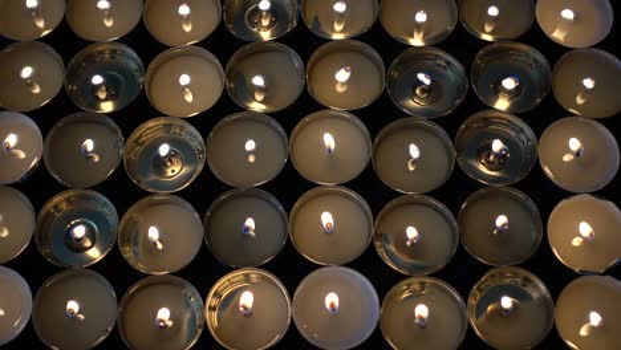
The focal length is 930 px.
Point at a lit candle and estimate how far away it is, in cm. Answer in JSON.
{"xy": [159, 235], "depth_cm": 41.5}
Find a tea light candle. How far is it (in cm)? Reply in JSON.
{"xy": [415, 235], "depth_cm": 41.6}
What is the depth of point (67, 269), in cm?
41.0
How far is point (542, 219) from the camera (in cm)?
42.7
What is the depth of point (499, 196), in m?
0.425
